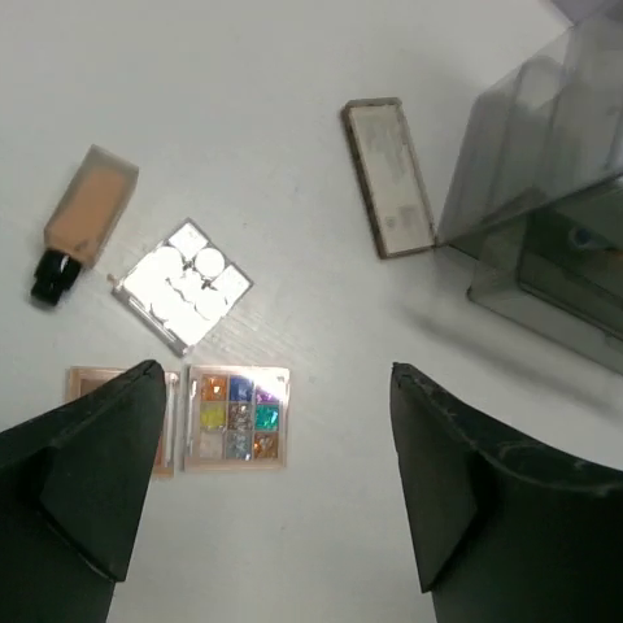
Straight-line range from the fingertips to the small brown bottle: 214 mm.
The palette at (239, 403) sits 207 mm from the gripper's fingertips.
